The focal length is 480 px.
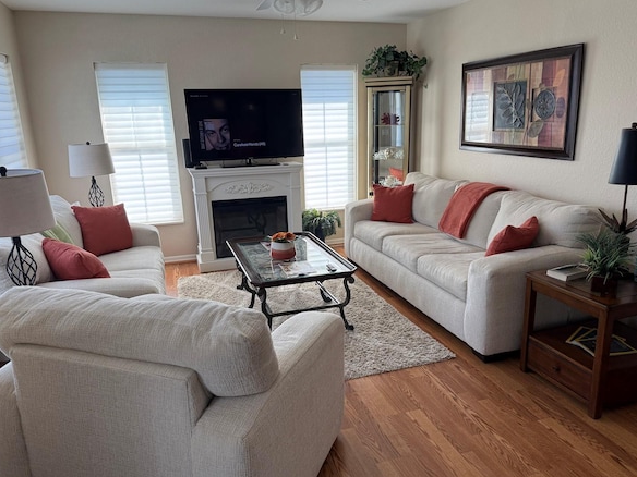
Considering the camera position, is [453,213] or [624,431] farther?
[453,213]

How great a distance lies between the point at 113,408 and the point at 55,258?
5.35ft

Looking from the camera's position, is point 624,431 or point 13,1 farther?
point 13,1

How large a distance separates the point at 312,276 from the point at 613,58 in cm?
239

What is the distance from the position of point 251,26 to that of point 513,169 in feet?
9.74

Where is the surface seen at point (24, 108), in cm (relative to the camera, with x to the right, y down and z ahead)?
(-269, -119, 443)

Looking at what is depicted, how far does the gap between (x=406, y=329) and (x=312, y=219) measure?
225 cm

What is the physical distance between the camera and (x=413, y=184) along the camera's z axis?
476cm

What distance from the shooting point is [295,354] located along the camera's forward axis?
1667 mm

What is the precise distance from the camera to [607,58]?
3052 mm

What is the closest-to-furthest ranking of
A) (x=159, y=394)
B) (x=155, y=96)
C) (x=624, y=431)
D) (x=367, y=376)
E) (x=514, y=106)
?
(x=159, y=394)
(x=624, y=431)
(x=367, y=376)
(x=514, y=106)
(x=155, y=96)

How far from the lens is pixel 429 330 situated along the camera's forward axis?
3.42 metres

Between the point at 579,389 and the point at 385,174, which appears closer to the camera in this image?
the point at 579,389

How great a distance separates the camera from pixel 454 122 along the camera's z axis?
188 inches

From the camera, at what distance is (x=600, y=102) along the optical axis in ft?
10.3

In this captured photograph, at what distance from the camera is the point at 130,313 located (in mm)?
1419

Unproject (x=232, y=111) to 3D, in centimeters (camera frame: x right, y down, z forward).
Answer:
(-87, -130, 489)

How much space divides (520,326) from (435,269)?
26.9 inches

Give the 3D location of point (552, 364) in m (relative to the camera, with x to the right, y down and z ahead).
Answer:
(1.29, 0.70, 2.59)

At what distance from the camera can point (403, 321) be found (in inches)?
138

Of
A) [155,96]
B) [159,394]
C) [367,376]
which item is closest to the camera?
[159,394]

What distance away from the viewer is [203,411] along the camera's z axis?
1.38 metres

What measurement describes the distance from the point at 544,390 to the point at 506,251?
34.2 inches
